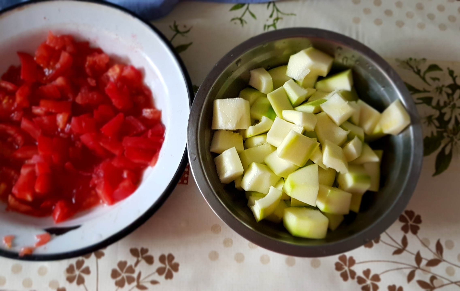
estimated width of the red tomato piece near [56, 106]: 31 millimetres
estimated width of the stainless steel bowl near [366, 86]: 194 millimetres
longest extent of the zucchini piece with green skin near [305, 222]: 35 millimetres
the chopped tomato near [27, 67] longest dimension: 30 millimetres
